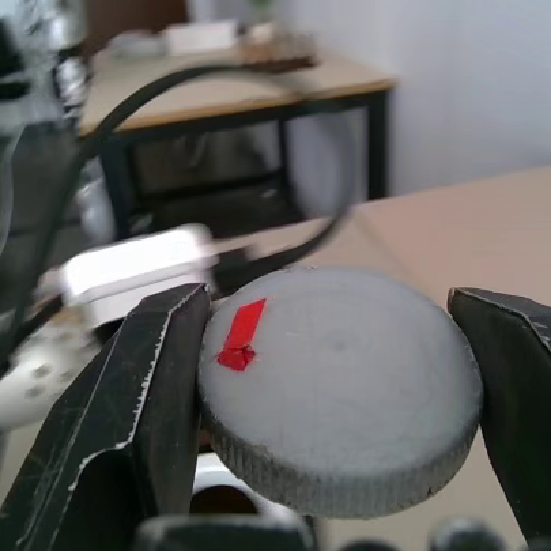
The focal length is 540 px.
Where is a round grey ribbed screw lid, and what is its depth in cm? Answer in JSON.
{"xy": [348, 414], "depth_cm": 7.8}
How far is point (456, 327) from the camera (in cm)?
9.6
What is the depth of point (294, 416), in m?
0.078
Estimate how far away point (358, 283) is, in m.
0.104
